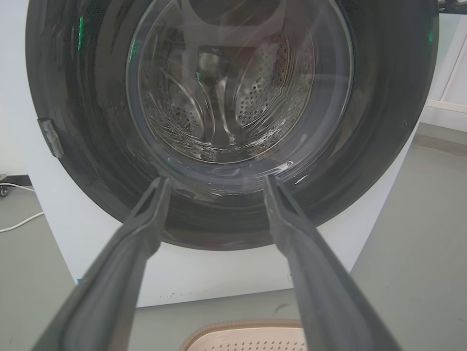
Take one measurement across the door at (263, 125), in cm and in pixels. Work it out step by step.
Physical span ≈ 48.9 cm
Edges: (40, 125), (415, 125)
Apparent span = 415 - 40 = 375 px
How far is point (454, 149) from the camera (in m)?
1.33
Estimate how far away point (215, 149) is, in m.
0.42
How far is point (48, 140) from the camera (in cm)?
28.0
